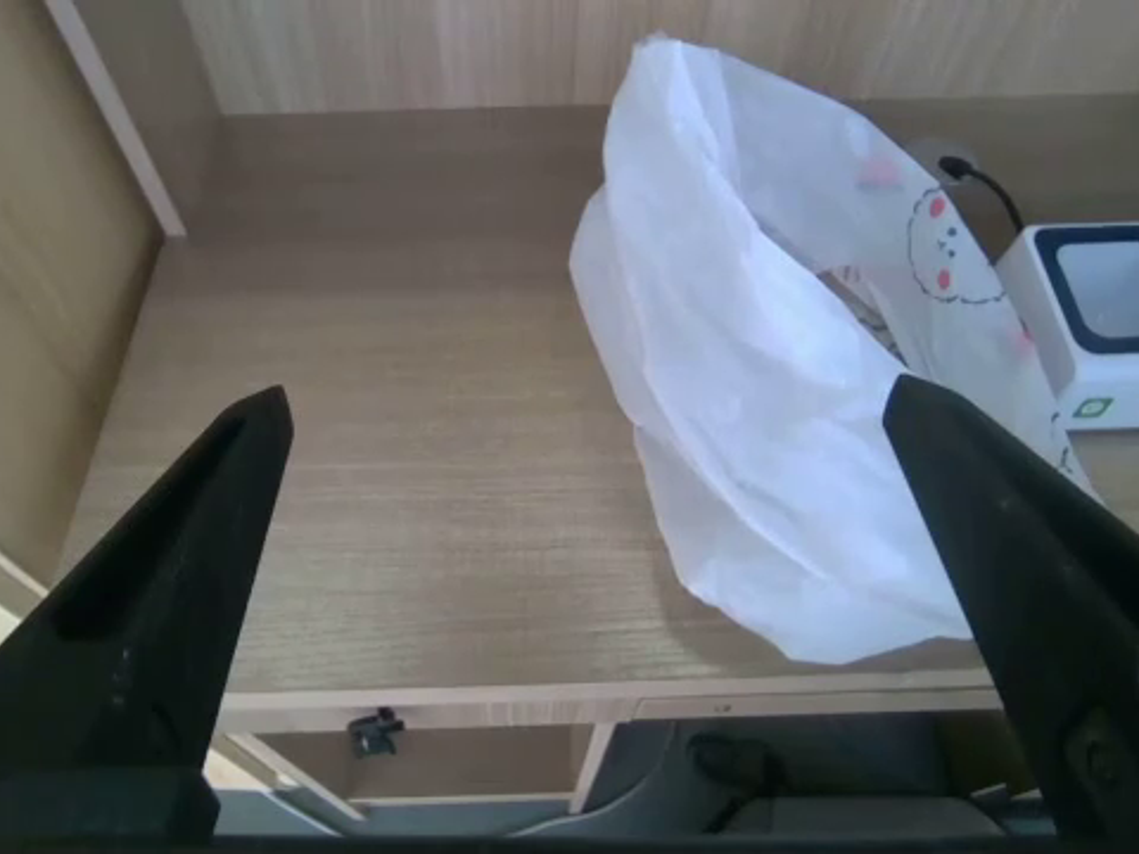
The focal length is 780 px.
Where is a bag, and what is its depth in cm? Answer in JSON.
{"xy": [774, 406], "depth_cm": 35.7}
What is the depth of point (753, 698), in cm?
42.6
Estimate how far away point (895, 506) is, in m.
0.347
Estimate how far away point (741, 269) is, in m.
0.356
